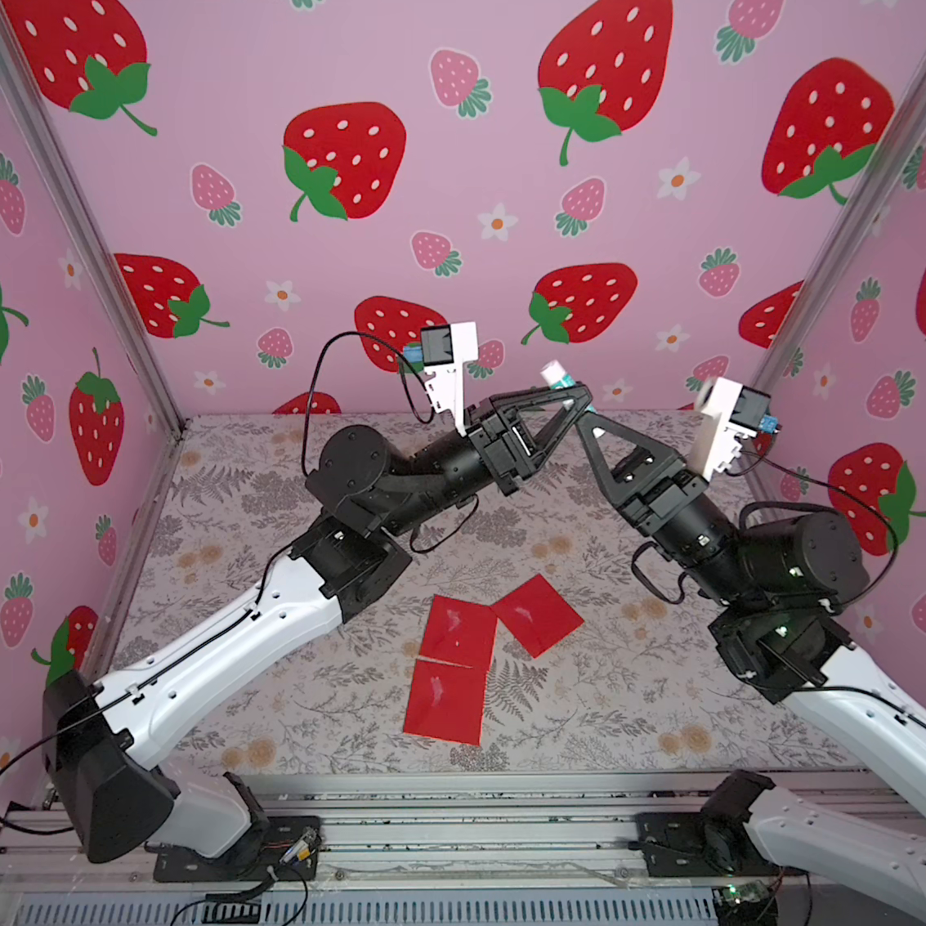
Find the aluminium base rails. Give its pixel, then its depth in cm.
(413, 853), 76.4 cm
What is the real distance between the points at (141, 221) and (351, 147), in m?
0.36
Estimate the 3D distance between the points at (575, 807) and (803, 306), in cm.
90.2
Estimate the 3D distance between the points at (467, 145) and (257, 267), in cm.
39.6
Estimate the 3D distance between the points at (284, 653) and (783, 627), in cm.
39.4
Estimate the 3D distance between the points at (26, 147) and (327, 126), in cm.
41.4
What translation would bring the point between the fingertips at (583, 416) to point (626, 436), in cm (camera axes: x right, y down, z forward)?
3.1, 1.9, -1.7
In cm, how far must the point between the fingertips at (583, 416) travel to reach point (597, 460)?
4.1
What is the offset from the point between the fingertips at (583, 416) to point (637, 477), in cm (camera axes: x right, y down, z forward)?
3.9, 5.2, -1.6
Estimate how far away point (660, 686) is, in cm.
89.1
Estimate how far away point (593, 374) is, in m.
1.19
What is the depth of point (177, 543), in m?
1.05
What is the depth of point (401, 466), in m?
0.46
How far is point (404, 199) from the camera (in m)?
0.93
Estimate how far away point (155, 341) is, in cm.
111.3
